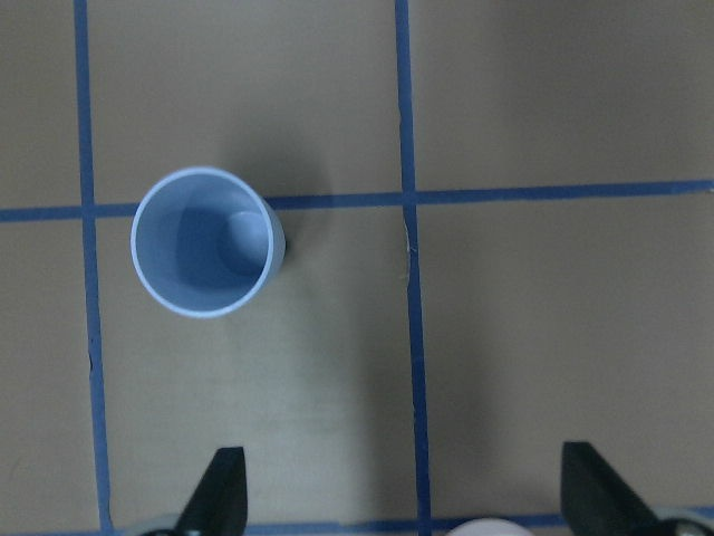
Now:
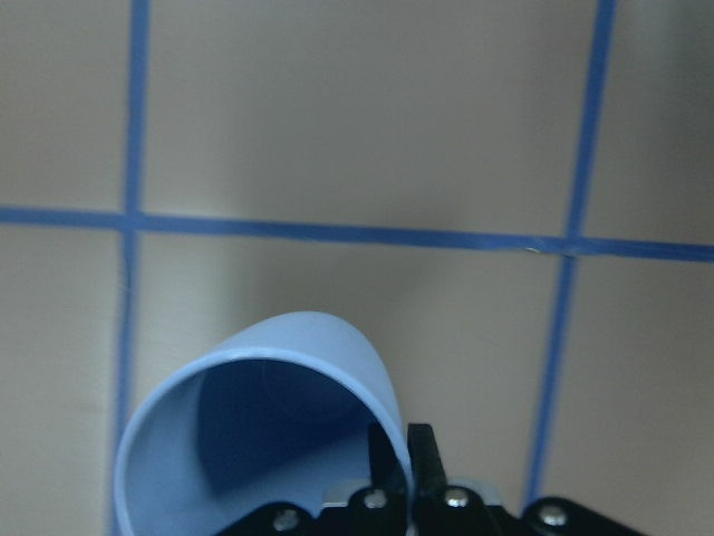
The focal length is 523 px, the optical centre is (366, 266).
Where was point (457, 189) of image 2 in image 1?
[650, 117]
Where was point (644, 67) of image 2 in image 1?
out of view
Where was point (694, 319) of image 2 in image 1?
out of view
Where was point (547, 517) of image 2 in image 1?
on the gripper
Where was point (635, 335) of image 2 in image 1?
out of view
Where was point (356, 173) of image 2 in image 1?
[573, 113]
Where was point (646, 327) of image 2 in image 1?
out of view
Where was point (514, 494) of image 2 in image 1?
out of view
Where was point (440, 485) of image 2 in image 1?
on the gripper
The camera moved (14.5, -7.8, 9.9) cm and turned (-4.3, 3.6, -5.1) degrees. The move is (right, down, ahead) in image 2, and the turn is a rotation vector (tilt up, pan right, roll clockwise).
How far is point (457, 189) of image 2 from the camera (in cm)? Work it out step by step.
Same point in image 1: (650, 117)
Lens distortion: small
Corrected for the turn = (650, 117) rotated by (4.3, -3.6, 5.1) degrees = (628, 104)
Shift in x = 628 - 457 = 171 px
Pixels from centre = 628 - 366 = 262 px
Depth = (focal length · move right - pixels from centre · move ahead) / shift = (523 · 14.5 - 262 · 9.9) / 171 = (7583.5 - 2593.8) / 171 = 4989.7 / 171 = 29.2 cm
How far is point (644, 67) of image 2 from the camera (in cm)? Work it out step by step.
Same point in image 1: out of view, so can't triangulate
Depth ≈ 28.7 cm
